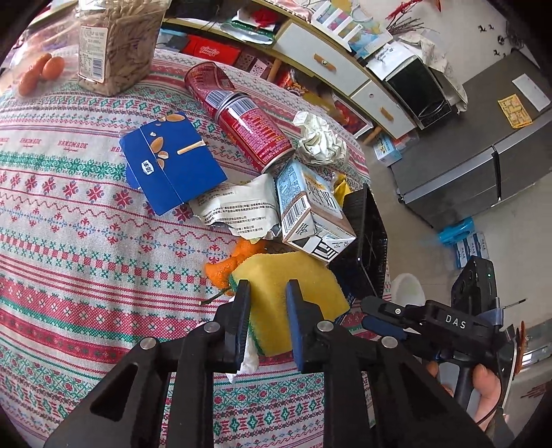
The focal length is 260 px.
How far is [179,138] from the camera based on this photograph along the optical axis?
0.167m

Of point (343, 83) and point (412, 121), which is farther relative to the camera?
point (412, 121)

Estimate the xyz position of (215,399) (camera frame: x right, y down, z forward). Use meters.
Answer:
(-0.044, 0.139, 0.133)

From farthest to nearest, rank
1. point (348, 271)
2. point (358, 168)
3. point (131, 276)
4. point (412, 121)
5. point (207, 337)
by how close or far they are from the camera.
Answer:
point (412, 121) > point (358, 168) > point (348, 271) > point (131, 276) > point (207, 337)

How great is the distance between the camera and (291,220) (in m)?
0.153

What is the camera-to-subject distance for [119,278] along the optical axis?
0.130 metres

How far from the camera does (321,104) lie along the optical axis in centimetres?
90.7

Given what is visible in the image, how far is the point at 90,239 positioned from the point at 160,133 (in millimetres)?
110

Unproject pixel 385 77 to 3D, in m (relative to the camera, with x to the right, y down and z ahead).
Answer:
(0.580, -0.778, 0.731)

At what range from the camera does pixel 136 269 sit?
0.459 feet

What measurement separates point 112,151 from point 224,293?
0.171 meters

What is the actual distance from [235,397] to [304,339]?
0.454ft

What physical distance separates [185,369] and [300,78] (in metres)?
1.185

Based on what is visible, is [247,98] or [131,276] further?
[247,98]

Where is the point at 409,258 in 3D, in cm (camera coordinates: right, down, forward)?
(89.4, 16.1, 113.8)

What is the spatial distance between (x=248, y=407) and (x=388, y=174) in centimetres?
162.2

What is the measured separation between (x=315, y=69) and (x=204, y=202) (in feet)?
3.299

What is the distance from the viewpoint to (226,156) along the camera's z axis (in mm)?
223

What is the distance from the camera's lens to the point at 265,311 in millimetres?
102

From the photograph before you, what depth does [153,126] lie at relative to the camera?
0.157 metres

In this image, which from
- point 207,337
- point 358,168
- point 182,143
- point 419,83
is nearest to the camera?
point 207,337

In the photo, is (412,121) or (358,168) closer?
(358,168)

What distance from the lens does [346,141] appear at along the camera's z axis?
0.399 meters
